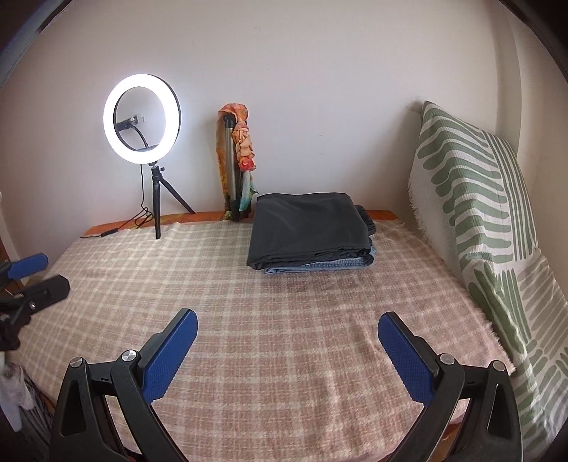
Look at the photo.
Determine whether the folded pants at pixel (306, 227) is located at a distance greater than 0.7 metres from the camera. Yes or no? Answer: no
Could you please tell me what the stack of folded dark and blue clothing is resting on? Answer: A checked cloth
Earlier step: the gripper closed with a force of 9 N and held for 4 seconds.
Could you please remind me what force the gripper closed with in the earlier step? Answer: 9 N
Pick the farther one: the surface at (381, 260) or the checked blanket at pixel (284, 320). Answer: the surface at (381, 260)
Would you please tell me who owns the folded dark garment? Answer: Can't tell from the photo
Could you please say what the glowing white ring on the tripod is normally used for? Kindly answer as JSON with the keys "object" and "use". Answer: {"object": "ring light", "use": "lighting a subject for photos or videos"}
